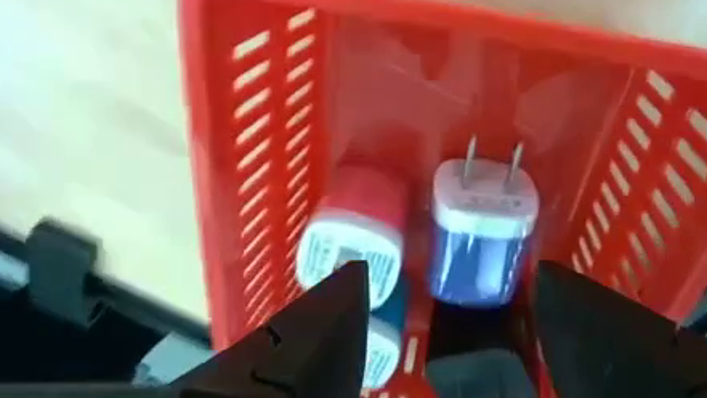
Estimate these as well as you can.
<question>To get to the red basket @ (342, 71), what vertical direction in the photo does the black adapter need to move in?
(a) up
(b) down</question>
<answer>a</answer>
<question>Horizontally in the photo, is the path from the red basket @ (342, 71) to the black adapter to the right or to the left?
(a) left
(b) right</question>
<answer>b</answer>
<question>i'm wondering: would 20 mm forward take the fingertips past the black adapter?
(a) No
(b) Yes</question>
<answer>a</answer>
